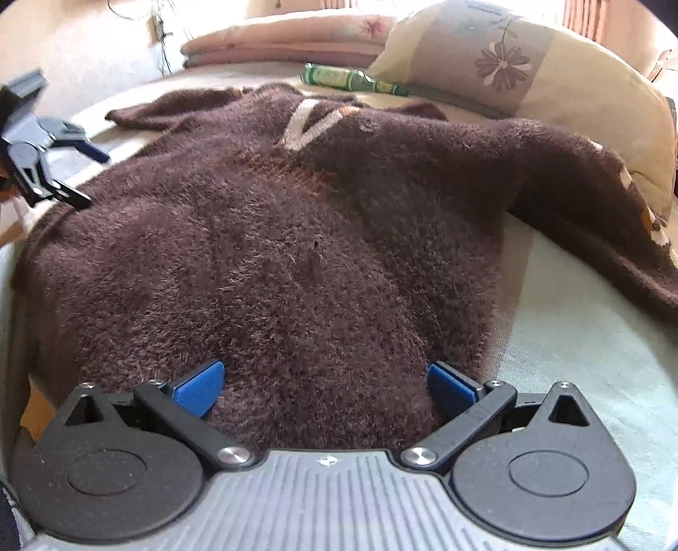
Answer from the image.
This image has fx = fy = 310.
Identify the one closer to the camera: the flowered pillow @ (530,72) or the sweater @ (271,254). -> sweater
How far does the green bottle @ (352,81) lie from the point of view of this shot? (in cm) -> 53.5
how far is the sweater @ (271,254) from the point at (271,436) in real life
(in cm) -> 10.9
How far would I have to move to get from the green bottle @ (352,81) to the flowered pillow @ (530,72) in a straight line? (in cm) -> 34.5
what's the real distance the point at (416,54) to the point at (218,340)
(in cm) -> 61.2
